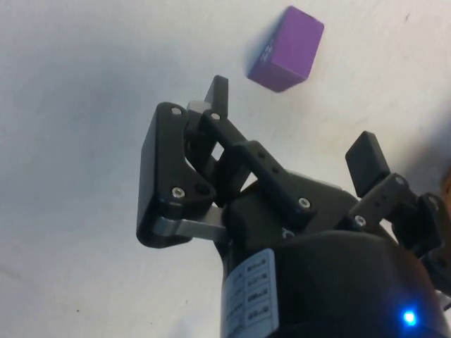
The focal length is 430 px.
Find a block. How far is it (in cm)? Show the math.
Position in the image: (284, 63)
Endpoints: (270, 89), (312, 17)
Span in pixels = √((312 - 270)² + (89 - 17)²) = 83 px
Actual span ≈ 5.8 cm
Depth = focal length · actual span / span in pixels = 430 · 5.8 / 83 = 30.0 cm
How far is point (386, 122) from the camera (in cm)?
34.2
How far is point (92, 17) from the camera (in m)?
0.290
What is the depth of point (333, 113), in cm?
33.7
